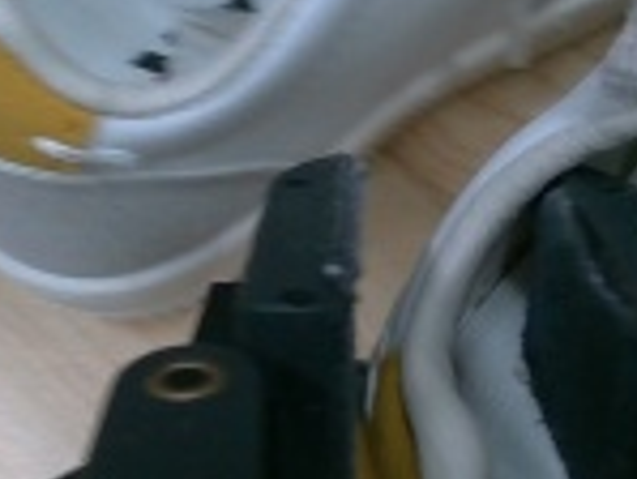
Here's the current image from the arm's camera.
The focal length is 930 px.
**How far off is the surface at x=224, y=57 from whoever took this picture? (in millimeters) Return JSON.**
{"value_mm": 104}

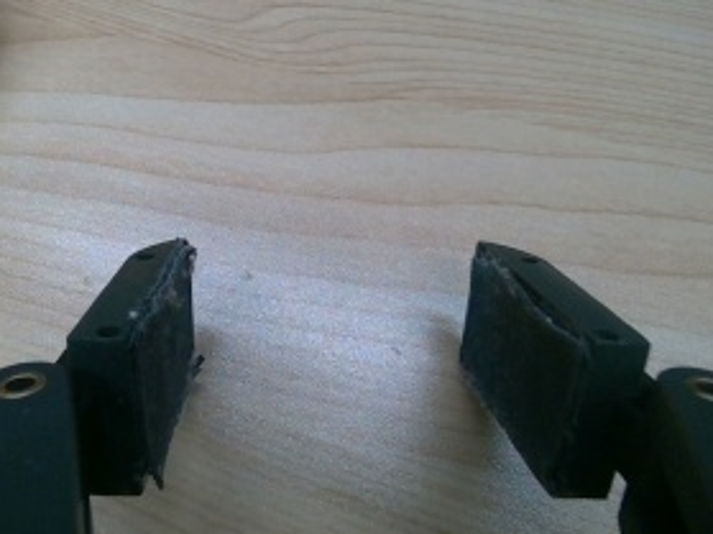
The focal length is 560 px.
**How far off is the surface at x=606, y=346 from whoever took this picture? (in millimeters) Return JSON.**
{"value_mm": 67}

